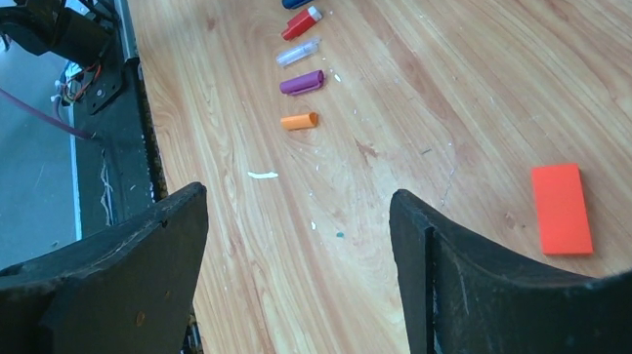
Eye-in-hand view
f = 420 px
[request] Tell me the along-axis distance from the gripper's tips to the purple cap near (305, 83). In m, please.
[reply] ~0.192 m
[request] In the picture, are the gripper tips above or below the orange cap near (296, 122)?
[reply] below
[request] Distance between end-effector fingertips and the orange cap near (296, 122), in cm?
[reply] ~21.1 cm
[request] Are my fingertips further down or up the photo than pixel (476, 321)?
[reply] up
